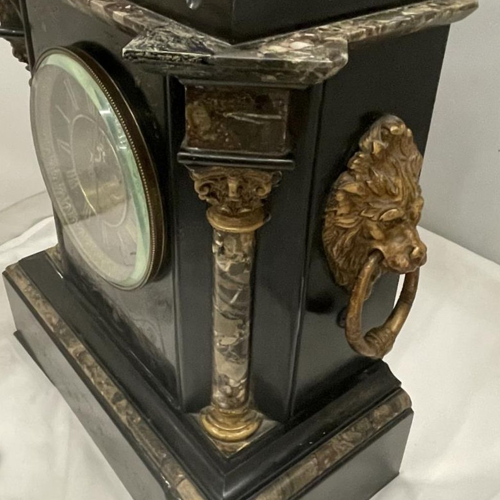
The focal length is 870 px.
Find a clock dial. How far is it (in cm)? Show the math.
Position in the image: (96, 167)
Opposite edges: (55, 48), (136, 287)
Span in the image = sqrt((136 - 55)^2 + (287 - 48)^2) = 252 px
Actual span ≈ 14.9 cm
Depth = focal length * actual span / span in the image = 870 * 14.9 / 252 = 51.4 cm
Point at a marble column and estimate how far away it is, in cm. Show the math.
Position in the image: (232, 290)
Opposite edges: (230, 441), (236, 165)
Span in the image = sqrt((236 - 230)^2 + (441 - 165)^2) = 276 px
Actual span ≈ 14.5 cm
Depth = focal length * actual span / span in the image = 870 * 14.5 / 276 = 45.7 cm
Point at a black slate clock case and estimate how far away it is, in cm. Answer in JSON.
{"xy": [298, 298], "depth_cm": 47.0}
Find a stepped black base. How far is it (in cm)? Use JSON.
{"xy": [178, 470], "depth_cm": 51.5}
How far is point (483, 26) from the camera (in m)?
0.663
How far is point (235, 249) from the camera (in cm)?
44.5
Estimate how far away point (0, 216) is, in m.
0.878
